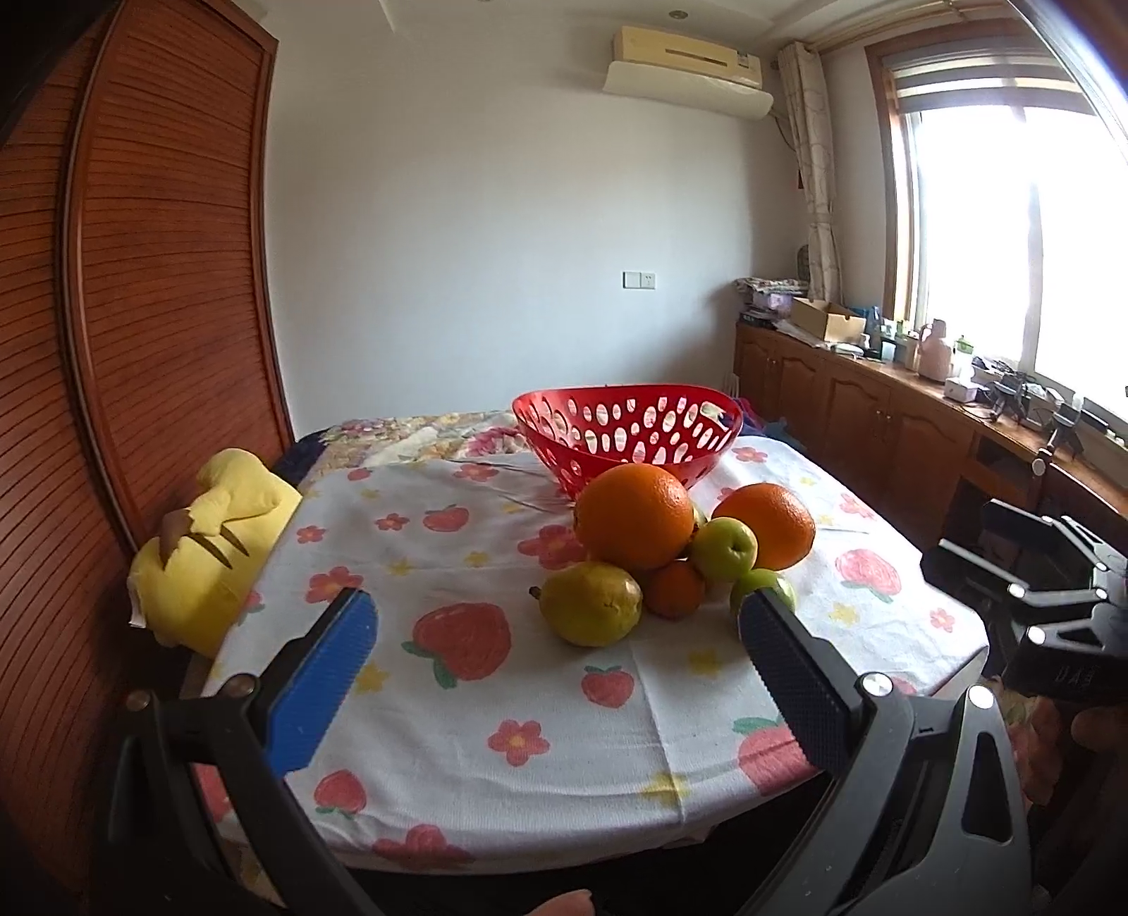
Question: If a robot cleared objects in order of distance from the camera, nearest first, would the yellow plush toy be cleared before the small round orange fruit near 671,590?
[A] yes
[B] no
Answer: B

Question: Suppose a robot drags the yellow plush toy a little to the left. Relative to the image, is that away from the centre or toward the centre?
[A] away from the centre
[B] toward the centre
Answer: A

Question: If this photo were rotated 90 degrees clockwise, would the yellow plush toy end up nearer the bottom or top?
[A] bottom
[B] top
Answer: B

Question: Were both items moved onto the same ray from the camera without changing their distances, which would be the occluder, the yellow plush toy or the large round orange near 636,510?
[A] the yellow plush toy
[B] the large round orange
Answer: B

